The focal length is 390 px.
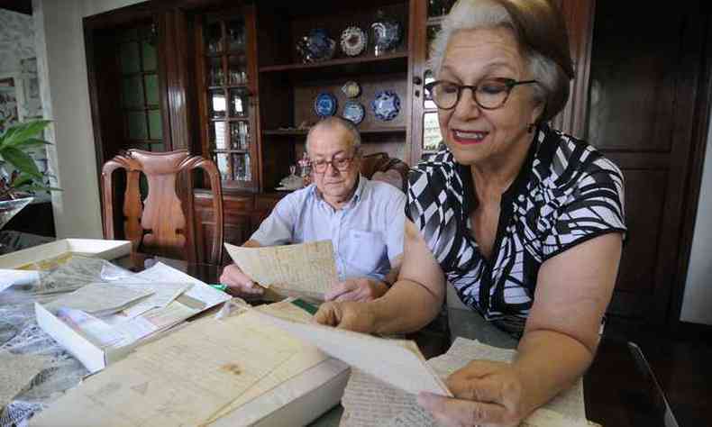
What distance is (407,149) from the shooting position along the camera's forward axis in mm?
2195

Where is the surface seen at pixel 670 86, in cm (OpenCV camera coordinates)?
(182, -74, 227)

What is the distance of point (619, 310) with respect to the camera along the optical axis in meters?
2.51

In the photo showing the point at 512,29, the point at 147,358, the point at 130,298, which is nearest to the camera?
the point at 147,358

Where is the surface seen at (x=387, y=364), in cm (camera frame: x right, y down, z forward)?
(3, 16, 41)

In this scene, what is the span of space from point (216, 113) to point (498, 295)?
2.55 metres

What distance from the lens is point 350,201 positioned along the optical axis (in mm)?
1438

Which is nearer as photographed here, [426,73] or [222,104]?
[426,73]

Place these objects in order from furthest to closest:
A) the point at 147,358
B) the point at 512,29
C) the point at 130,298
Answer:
the point at 130,298 > the point at 512,29 > the point at 147,358

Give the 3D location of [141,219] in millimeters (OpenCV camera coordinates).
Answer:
(-886, 24, 1621)

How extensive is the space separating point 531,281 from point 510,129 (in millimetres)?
288

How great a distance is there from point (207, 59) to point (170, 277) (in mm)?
2277

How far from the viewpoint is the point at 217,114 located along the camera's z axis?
2801 mm

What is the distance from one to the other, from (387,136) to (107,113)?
90.4 inches

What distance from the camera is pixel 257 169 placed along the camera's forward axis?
2662mm

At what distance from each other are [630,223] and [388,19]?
197 centimetres

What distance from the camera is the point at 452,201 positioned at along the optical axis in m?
0.84

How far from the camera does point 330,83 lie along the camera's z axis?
108 inches

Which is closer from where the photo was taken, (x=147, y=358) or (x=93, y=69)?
(x=147, y=358)

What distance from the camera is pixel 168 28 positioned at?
2.64m

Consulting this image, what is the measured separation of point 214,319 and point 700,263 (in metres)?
2.70

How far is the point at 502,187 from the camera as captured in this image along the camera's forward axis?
0.78m

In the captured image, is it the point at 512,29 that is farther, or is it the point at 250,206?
the point at 250,206
